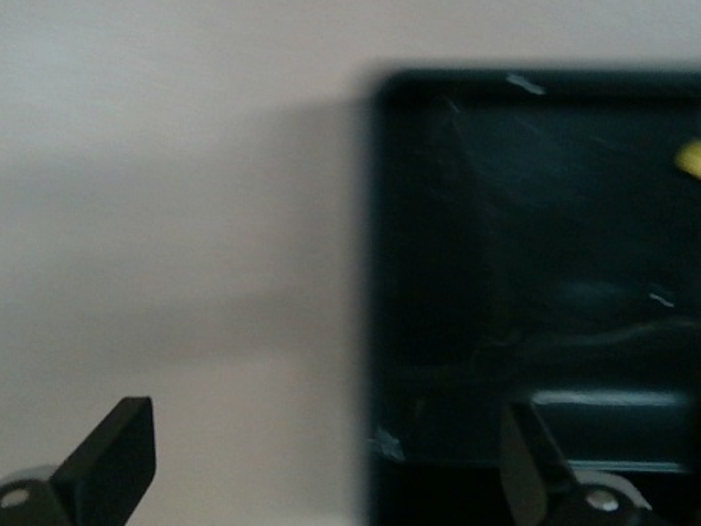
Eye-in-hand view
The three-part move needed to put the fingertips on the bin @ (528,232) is 9.8 cm right, 3.5 cm up and 15.7 cm forward.
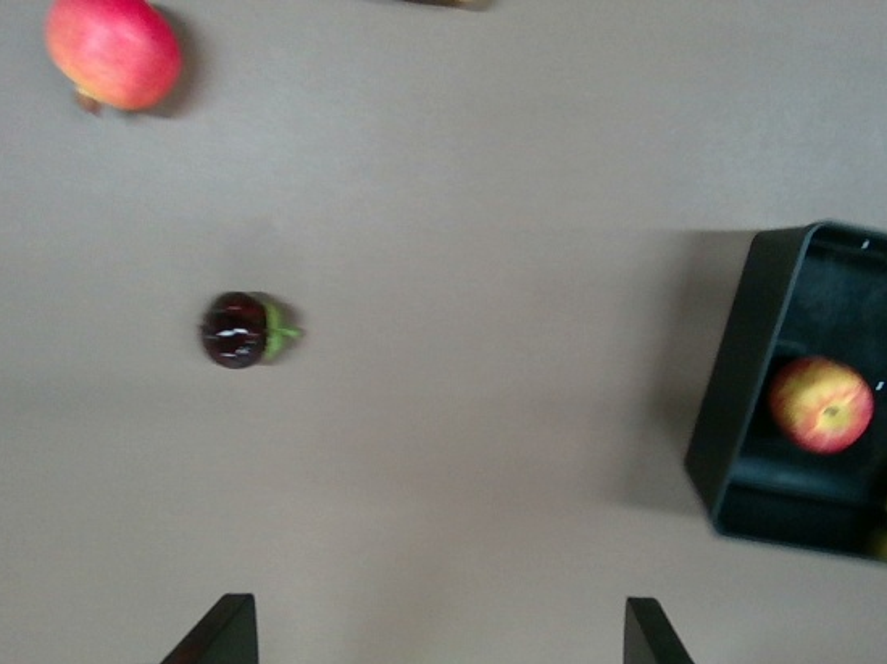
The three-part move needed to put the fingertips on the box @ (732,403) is 20.7 cm right, 2.6 cm up and 32.4 cm forward.
